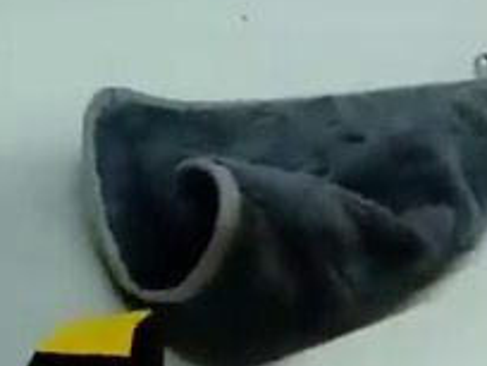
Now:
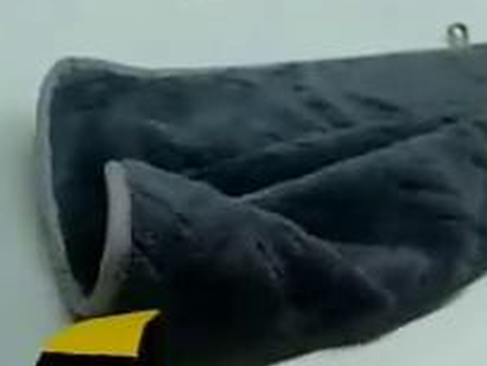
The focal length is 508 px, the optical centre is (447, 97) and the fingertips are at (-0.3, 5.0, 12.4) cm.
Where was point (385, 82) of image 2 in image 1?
[415, 115]
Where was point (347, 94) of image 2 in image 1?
[381, 129]
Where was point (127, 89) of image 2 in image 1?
[167, 121]
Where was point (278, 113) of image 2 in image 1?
[315, 148]
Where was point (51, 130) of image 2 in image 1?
[97, 158]
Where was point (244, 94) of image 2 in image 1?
[281, 127]
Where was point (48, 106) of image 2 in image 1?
[93, 135]
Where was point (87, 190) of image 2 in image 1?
[136, 216]
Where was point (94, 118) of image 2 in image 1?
[137, 149]
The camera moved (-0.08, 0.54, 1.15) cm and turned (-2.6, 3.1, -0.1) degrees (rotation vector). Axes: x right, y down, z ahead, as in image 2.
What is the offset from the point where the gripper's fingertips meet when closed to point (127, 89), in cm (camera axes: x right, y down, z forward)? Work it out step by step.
Same point in image 1: (167, 121)
Lens distortion: too large to triangulate
Estimated depth ≈ 26.8 cm
Right of the camera ≈ -19.7 cm
Down from the camera ≈ -0.5 cm
Offset = (right, down, depth) − fingertips = (-19.7, -0.5, 26.8) − (-0.3, 5.0, 12.4) = (-19.4, -5.5, 14.4) cm
Is that point where the fingertips would close? no
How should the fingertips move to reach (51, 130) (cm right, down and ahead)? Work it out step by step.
Same point in image 1: (97, 158)
Lens distortion: too large to triangulate
Estimated depth ≈ 20.7 cm
Right of the camera ≈ -20.9 cm
Down from the camera ≈ 1.7 cm
Offset = (right, down, depth) − fingertips = (-20.9, 1.7, 20.7) − (-0.3, 5.0, 12.4) = (-20.6, -3.3, 8.3) cm
Is that point where the fingertips would close? no
